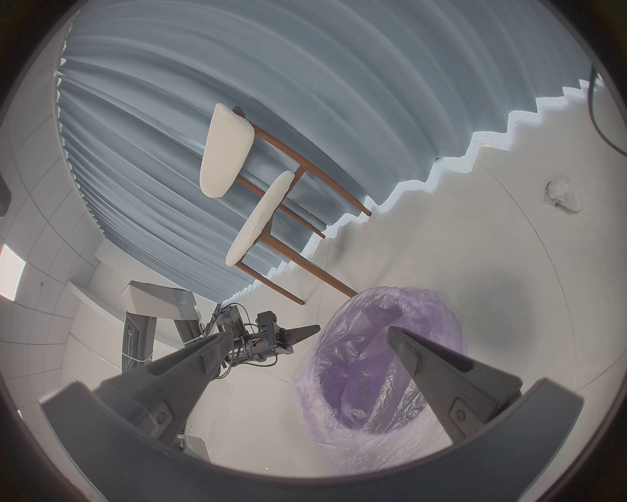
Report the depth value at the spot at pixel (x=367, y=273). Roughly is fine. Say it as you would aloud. Sixty-two centimetres
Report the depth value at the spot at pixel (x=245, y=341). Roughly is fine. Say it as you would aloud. Thirty-one centimetres
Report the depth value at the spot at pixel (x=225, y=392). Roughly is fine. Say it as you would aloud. One hundred six centimetres
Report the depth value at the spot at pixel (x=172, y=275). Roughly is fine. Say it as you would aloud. Two hundred twenty-nine centimetres
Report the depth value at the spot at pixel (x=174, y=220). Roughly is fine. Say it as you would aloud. One hundred seven centimetres
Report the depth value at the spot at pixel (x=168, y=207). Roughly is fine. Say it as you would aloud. Ninety-four centimetres
